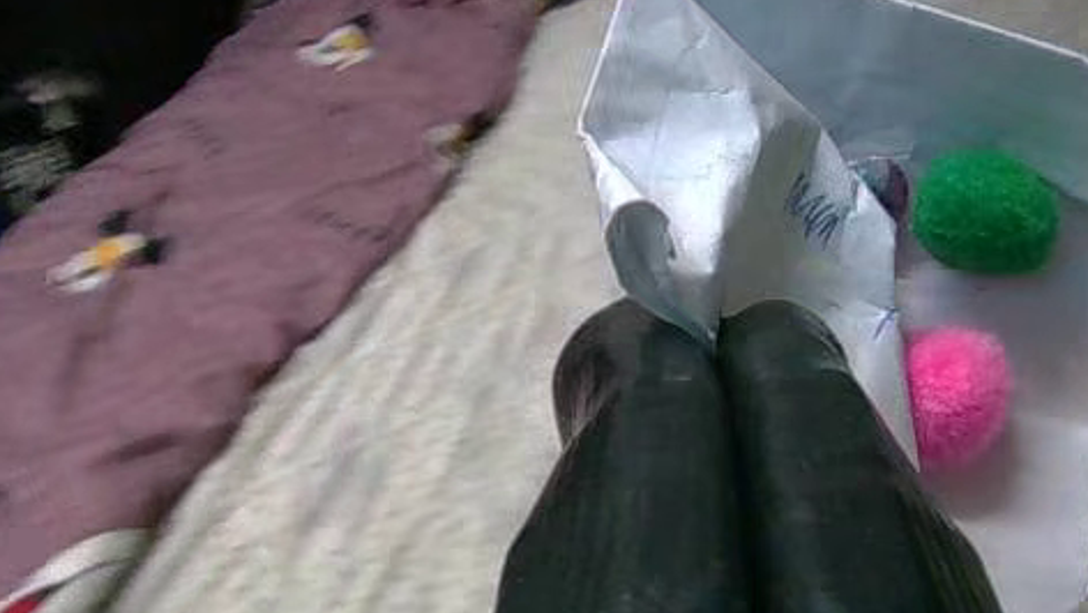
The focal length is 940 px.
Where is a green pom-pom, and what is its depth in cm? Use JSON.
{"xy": [985, 217], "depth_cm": 12.9}
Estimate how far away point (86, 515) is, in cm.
56.3
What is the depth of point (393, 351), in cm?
72.1
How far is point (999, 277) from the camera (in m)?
0.14
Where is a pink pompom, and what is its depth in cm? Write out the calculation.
Location: (957, 390)
Edge pixels: (953, 326), (970, 464)
Size in pixels = sqrt((970 - 953)^2 + (464 - 326)^2) = 139 px
True size: about 2.0 cm
Distance = focal length * true size / size in pixels = 940 * 2.0 / 139 = 13.5 cm
